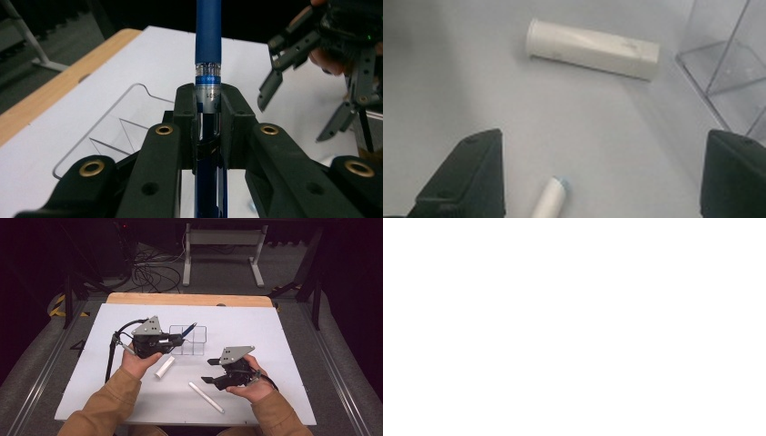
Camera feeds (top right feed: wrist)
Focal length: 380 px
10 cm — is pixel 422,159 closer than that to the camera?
no
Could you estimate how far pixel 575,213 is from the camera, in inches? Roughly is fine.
Its depth is about 8 in.
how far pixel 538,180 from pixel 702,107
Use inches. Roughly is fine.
Around 5 in.
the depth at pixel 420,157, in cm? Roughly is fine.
Somewhere near 22 cm.
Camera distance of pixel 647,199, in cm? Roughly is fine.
Roughly 21 cm.
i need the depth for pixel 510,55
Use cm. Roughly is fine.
It's about 28 cm away.
